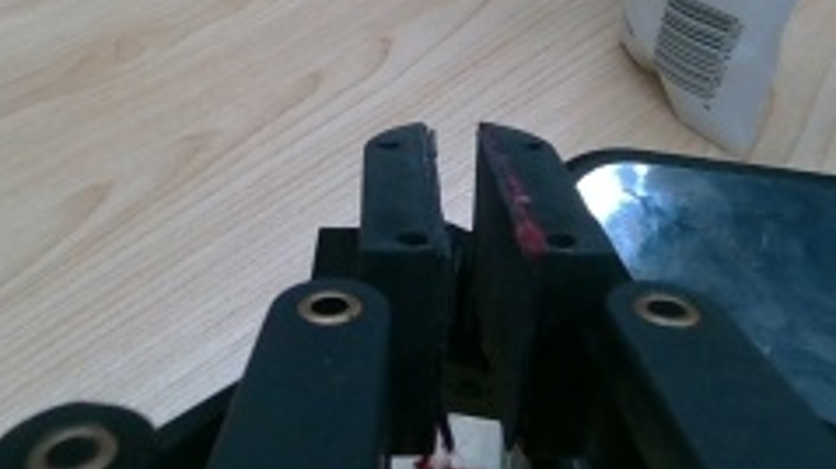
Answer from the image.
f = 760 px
**Question:** The barcode at (694, 43) width?
**Answer:** 0.021 meters

**Question:** distance camera the barcode at (694, 43)
**Answer:** 0.245 meters

